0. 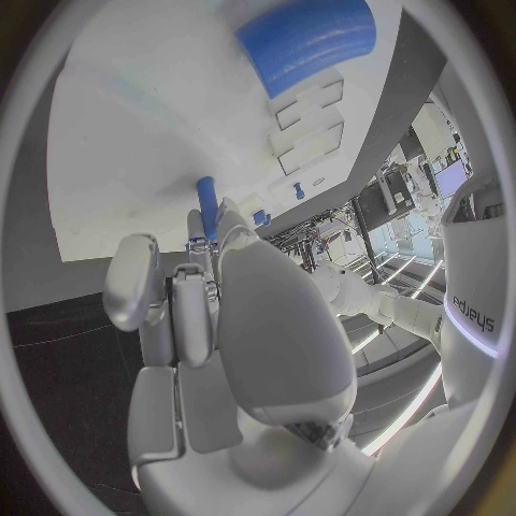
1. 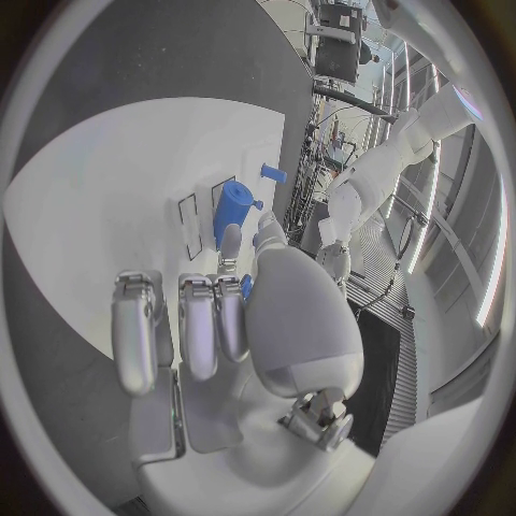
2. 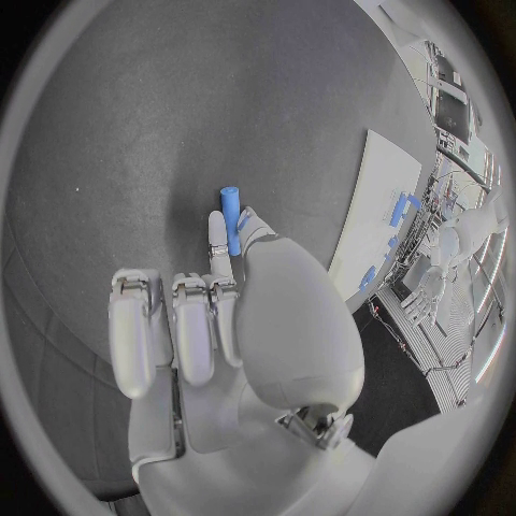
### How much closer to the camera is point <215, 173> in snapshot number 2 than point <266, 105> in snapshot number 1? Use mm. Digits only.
80

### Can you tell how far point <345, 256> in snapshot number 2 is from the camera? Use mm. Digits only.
256

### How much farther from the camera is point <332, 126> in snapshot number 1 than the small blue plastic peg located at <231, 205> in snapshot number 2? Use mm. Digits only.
554

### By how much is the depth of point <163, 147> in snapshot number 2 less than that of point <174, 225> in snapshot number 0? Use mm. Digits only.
116

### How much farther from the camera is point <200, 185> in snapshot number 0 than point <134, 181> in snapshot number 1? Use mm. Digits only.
61

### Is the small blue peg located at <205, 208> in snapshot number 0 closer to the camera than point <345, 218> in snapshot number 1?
Yes.

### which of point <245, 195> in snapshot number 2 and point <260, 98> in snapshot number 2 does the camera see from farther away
point <245, 195> in snapshot number 2

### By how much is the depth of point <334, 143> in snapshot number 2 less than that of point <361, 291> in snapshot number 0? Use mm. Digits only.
234

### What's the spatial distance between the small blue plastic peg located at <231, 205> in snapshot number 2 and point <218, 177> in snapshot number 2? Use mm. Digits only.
22

